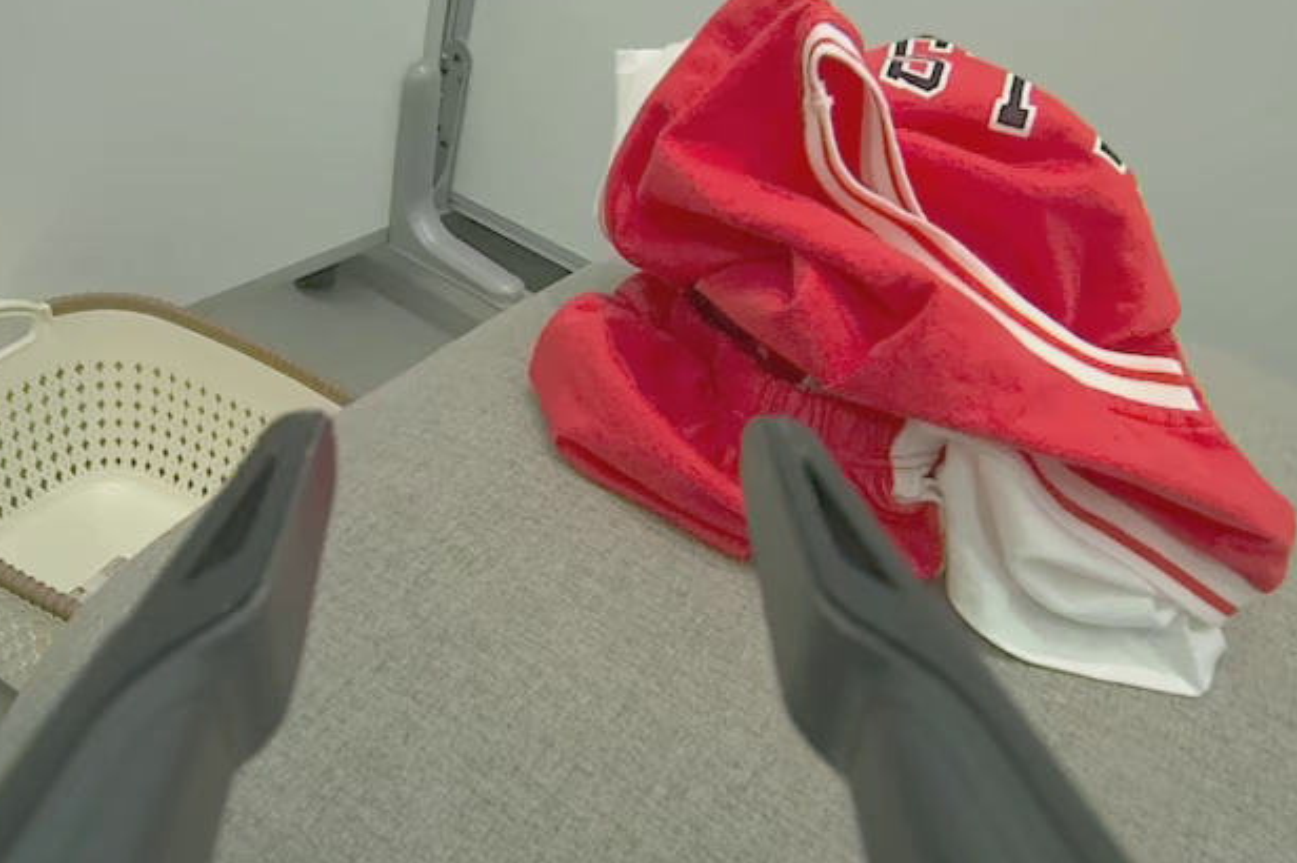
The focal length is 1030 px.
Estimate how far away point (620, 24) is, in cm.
93.1
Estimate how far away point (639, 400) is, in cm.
31.0
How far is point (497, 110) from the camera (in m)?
1.04
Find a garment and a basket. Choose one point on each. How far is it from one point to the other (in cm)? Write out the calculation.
Garment: pixel (931, 299), depth ≈ 25.4 cm
Basket: pixel (66, 478), depth ≈ 73.6 cm
Difference in the image plane ≈ 43.0 cm
Depth difference = 73.6 - 25.4 = 48.2 cm
Distance = √(difference in the image plane² + depth difference²) = √(43.0² + 48.2²) = 64.6 cm
